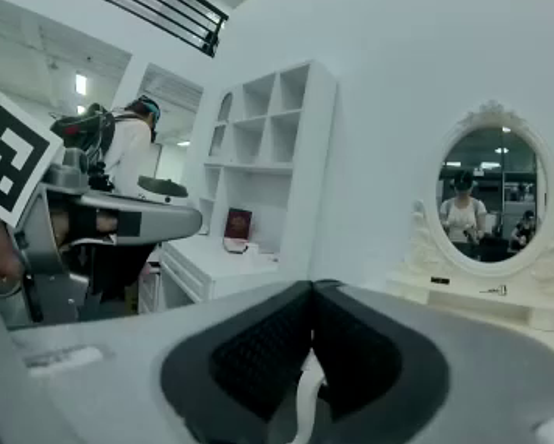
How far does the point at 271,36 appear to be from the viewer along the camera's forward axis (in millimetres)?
1832

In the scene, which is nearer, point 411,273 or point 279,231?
point 411,273

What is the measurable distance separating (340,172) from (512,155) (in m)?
0.847

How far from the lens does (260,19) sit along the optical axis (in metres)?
2.051

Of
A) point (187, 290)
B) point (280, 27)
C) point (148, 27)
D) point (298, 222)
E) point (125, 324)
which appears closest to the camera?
point (125, 324)

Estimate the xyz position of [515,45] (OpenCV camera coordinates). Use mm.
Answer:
(1079, -734, 529)

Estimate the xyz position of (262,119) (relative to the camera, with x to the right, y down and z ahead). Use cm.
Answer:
(-10.5, -62.8, 136.3)

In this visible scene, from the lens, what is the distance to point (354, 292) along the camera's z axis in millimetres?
102

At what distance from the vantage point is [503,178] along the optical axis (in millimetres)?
681

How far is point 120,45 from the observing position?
6.788 feet

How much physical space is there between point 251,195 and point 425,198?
3.800ft

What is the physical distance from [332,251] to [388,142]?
642 millimetres

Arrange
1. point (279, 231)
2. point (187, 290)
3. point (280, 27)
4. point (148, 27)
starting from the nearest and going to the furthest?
point (187, 290), point (279, 231), point (280, 27), point (148, 27)

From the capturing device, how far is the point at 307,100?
1.108 meters

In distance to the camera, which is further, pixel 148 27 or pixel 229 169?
pixel 148 27

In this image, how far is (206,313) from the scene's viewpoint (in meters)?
0.087

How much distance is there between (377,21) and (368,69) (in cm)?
39.4

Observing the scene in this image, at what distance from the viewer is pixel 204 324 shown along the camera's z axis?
8.0 centimetres

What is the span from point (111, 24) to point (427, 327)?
360.4cm

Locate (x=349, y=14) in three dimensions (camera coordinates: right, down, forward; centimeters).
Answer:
(48.6, -146.3, 120.1)

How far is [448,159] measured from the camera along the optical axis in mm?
832

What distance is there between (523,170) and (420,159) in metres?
0.450

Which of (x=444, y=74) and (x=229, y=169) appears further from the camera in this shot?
(x=229, y=169)
